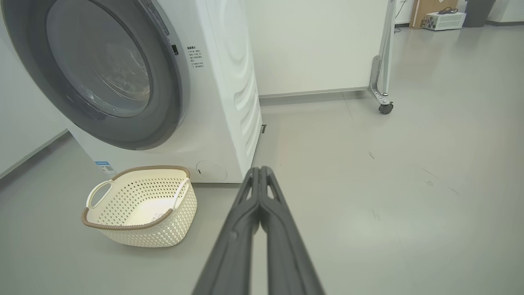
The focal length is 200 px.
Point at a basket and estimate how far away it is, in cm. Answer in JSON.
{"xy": [142, 213], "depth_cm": 70.3}
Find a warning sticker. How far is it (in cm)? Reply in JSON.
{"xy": [108, 170], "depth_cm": 78.2}
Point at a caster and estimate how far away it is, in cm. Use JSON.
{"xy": [386, 107], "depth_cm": 96.9}
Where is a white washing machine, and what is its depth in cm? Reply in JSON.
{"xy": [150, 123], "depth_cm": 55.3}
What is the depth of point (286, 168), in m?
0.778
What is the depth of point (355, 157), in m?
0.774
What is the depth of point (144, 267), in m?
0.545
